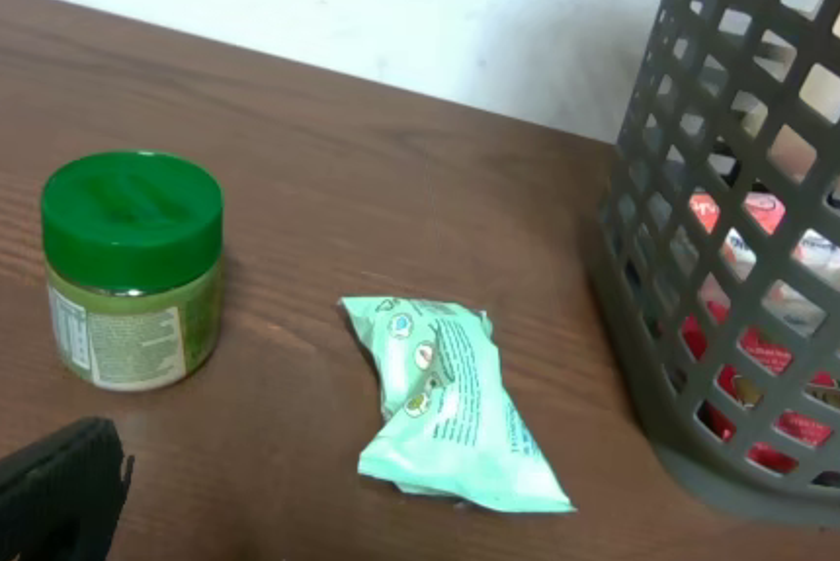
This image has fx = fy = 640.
In the camera image, which one lacks the other on its left side: the green-lidded jar or the mint-green packet seen at column 452, row 446?
1. the green-lidded jar
2. the mint-green packet
1
If you're looking at the mint-green packet seen at column 452, row 446 in the image and want to look at the green-lidded jar next, which way do you shift your gaze, left or right?
1. right
2. left
2
If you pan a magnifier upward starting at the photo's bottom edge, which of the green-lidded jar or the mint-green packet seen at column 452, row 446 does it pass over first?
1. the mint-green packet
2. the green-lidded jar
1
